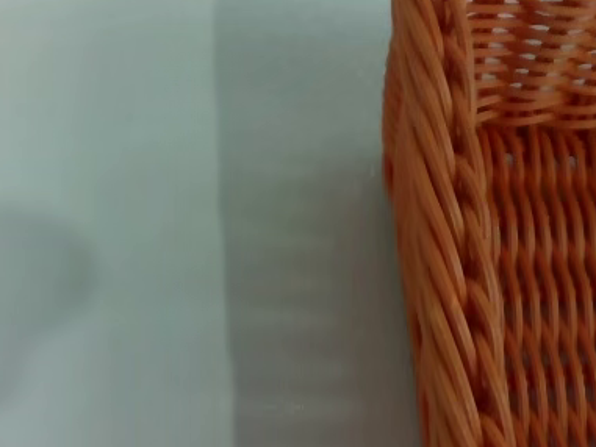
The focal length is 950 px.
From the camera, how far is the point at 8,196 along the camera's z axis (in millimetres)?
267

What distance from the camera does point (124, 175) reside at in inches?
11.09

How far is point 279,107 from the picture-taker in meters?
0.31

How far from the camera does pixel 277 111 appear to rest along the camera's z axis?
1.019 ft

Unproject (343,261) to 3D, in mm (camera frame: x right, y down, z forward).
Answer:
(14, 12, 298)

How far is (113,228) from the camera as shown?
0.899 feet

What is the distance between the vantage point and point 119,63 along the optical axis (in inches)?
11.65

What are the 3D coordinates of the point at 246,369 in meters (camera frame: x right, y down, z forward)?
(-0.015, 0.042, 0.272)

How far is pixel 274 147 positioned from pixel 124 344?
0.08 metres

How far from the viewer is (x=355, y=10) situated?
338 mm

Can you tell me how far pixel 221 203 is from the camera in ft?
0.95

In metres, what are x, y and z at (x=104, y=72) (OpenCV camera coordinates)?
(-0.060, -0.047, 0.292)

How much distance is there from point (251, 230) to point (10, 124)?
7.8 cm

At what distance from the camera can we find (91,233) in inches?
10.66

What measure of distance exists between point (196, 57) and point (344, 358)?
0.353 feet

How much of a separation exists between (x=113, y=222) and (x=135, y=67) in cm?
5.4

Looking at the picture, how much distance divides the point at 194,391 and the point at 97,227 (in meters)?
0.06

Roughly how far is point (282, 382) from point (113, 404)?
50 mm
